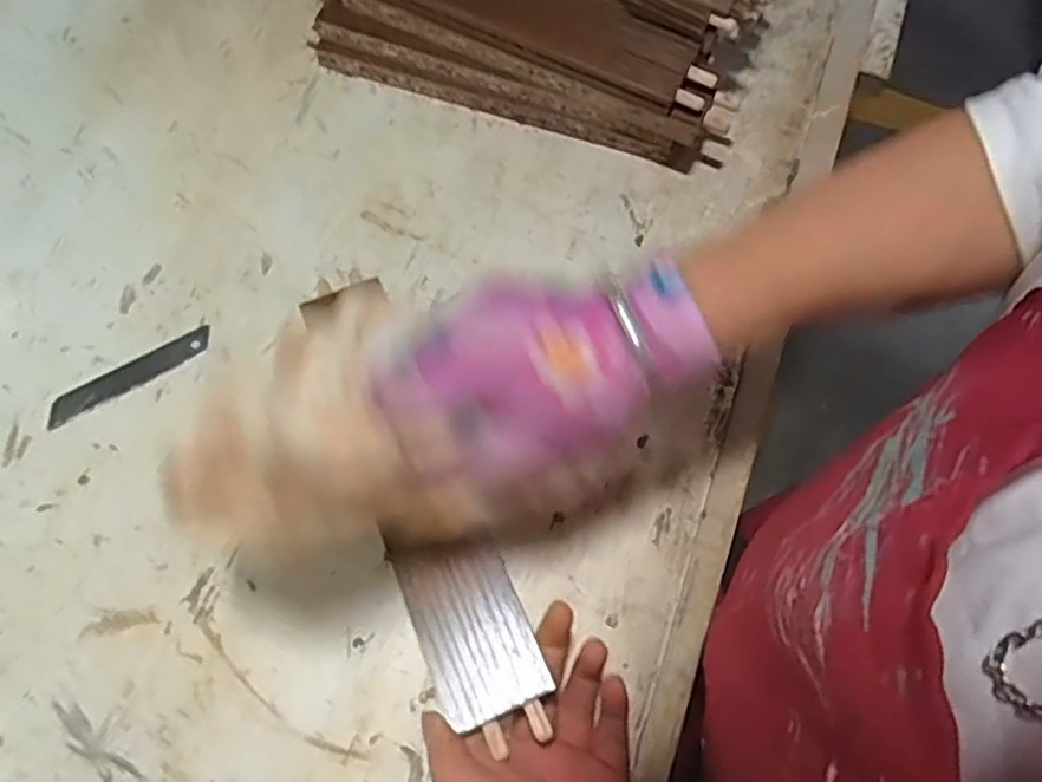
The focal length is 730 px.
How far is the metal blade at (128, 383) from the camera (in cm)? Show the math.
Edge pixels: (48, 416), (209, 335)
Actual size ≈ 10.8 cm
Size in pixels = √((209 − 48)² + (416 − 335)²) = 180 px
Depth = focal length × actual size / size in pixels = 730 × 10.8 / 180 = 43.8 cm
